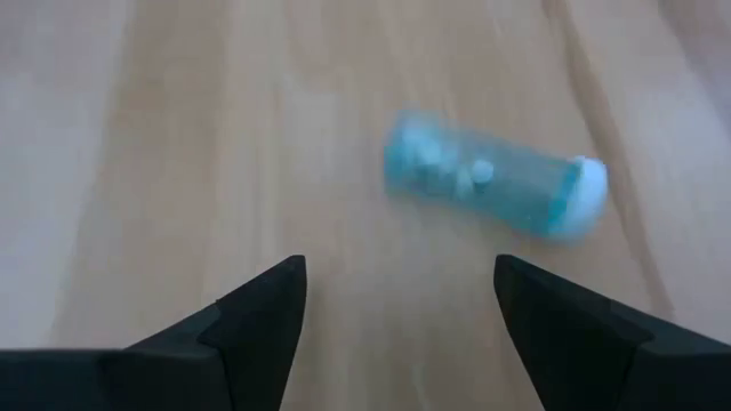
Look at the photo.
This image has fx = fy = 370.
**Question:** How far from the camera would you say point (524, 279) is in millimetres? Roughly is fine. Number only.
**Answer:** 88

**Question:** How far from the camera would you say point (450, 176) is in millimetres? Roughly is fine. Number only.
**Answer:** 133

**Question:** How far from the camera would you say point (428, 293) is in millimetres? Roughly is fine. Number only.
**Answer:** 121

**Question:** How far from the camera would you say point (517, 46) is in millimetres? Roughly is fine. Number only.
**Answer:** 163

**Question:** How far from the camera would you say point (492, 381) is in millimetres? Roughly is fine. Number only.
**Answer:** 110

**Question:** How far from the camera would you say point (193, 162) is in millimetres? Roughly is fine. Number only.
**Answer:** 146

